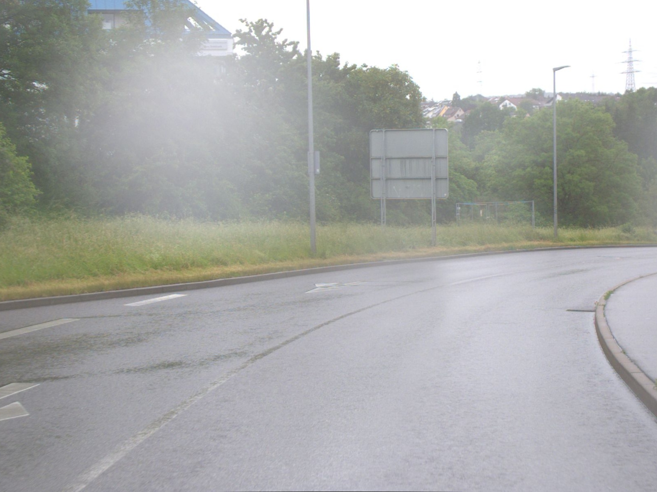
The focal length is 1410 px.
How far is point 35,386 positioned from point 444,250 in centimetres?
3505

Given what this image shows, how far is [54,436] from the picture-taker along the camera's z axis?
9.88 m

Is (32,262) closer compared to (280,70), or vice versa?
(32,262)

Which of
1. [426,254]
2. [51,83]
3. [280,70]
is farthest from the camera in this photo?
[280,70]

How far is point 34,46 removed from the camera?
50319mm

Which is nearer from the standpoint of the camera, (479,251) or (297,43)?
(479,251)

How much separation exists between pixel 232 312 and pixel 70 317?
2.87 metres

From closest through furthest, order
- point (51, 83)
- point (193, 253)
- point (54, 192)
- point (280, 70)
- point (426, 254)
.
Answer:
1. point (193, 253)
2. point (426, 254)
3. point (51, 83)
4. point (54, 192)
5. point (280, 70)

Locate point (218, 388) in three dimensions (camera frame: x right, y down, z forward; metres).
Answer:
(-0.97, 1.25, 12.43)

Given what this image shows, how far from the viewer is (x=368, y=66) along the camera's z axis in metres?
78.5

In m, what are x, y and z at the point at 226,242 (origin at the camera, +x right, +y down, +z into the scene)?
(-2.70, -0.10, 37.37)

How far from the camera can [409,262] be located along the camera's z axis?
42242mm

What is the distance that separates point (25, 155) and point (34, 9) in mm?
7460

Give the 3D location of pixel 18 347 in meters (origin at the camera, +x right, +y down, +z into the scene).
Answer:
(-3.50, 1.14, 15.88)

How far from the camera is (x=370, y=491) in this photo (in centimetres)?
819

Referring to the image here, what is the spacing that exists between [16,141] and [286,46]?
3042 cm

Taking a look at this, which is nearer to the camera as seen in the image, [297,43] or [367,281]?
[367,281]

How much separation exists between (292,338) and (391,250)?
90.1 feet

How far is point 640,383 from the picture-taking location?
1317cm

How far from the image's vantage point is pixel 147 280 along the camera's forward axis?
995 inches

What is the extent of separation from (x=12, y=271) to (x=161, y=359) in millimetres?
9165

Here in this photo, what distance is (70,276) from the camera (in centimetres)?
2471

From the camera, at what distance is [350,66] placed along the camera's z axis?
77986 millimetres
